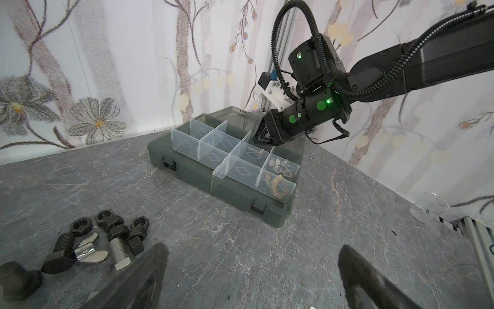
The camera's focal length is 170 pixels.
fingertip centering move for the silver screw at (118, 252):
7 inches to the left, 5 inches down.
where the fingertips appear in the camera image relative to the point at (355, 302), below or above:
Above.
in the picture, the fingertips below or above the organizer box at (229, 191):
Below.
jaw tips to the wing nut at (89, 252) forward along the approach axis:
3 inches.
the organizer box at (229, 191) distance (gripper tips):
9 inches.
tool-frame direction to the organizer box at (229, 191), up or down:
Down.
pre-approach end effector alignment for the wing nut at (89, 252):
8 inches to the left, 4 inches down.
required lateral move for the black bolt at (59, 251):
Left.
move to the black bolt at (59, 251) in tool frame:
9 inches to the left, 4 inches down, 3 inches forward.
